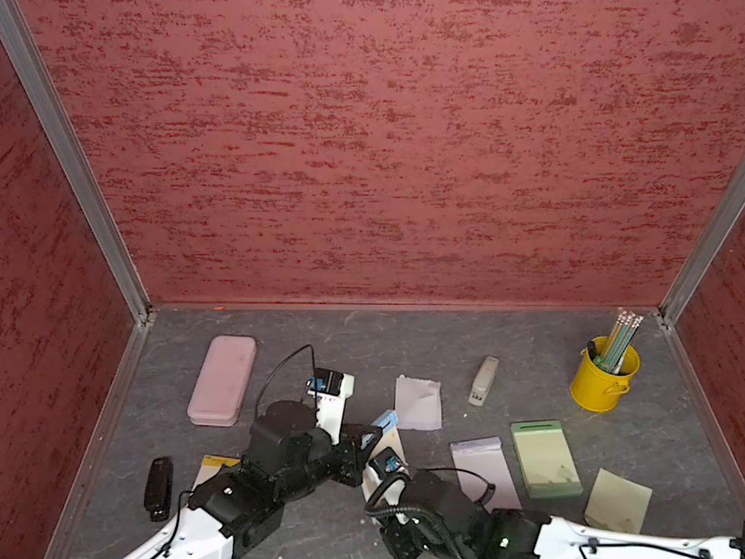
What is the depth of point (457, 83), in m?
0.88
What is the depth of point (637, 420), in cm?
105.7
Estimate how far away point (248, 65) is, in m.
0.86
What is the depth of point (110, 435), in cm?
104.6
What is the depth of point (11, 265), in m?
0.83
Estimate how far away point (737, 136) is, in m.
0.96
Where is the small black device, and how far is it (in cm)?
(161, 473), 94.1 cm
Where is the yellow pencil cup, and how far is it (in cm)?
(595, 389), 101.8 cm
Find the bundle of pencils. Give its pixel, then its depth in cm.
(625, 325), 97.9 cm
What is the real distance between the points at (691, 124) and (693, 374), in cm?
51.7
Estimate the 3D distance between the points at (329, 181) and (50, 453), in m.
0.68
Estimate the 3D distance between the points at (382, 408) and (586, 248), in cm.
53.8
